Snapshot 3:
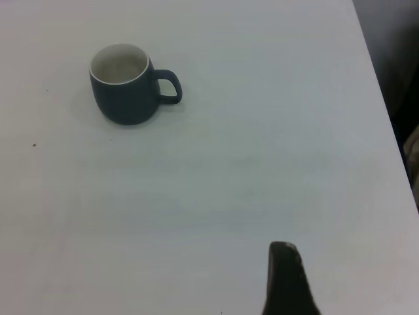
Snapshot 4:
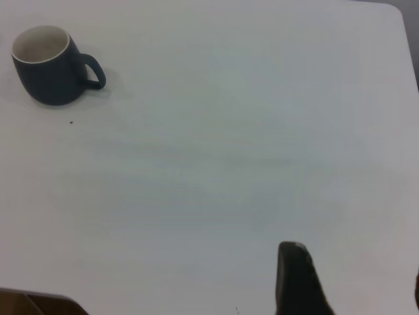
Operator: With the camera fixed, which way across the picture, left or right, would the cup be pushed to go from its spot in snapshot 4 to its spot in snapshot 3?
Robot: Right
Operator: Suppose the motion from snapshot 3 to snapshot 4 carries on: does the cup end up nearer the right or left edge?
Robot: Left
